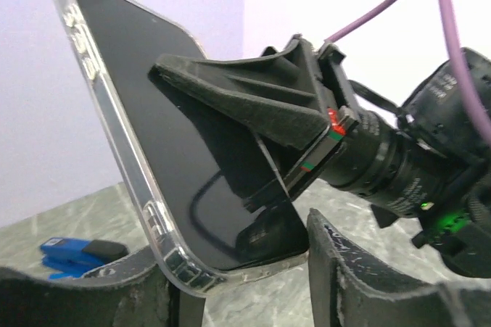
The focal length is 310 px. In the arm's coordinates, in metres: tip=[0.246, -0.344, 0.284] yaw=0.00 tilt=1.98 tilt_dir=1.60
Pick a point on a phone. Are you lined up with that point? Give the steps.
Phone: pixel (227, 233)
Spot straight below the gripper: (259, 212)
Gap right in the image ≈ -0.010 m
Gap up in the image ≈ -0.043 m
Image right, in the arm's axes = (cos(yaw), sin(yaw)) = (cos(0.00), sin(0.00)) = (1.000, 0.000)
Image up, in the arm's axes = (-sin(yaw), cos(yaw)) = (0.000, 1.000)
Move = gap right * image right + gap up * image up = -0.010 * (1.000, 0.000) + (-0.043) * (0.000, 1.000) = (-0.010, -0.043) m
New position = tip + move = (0.246, -0.344) + (-0.010, -0.043) = (0.236, -0.387) m
Length of the move = sqrt((-0.010)^2 + (-0.043)^2) = 0.044 m
Lined up (within 0.02 m)? 0.044 >= 0.02, so no
